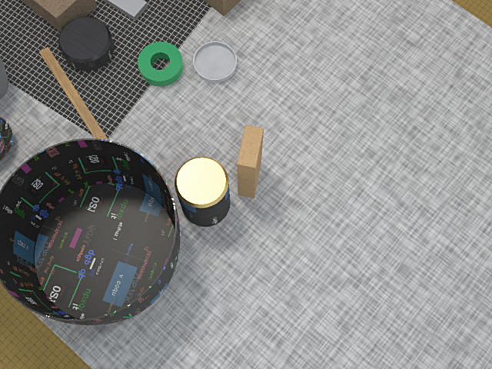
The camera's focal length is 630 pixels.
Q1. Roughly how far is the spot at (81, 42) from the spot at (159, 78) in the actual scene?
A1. roughly 13.7 centimeters

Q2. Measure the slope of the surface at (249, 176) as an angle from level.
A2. roughly 90°

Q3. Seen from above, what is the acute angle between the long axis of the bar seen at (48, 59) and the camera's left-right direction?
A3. roughly 56°

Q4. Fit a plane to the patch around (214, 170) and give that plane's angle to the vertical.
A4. roughly 90°

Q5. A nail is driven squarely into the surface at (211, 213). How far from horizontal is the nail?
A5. roughly 0°

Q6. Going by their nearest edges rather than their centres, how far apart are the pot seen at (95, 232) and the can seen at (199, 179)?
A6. roughly 0.8 centimeters

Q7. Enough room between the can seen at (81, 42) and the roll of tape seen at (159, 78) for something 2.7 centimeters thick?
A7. yes

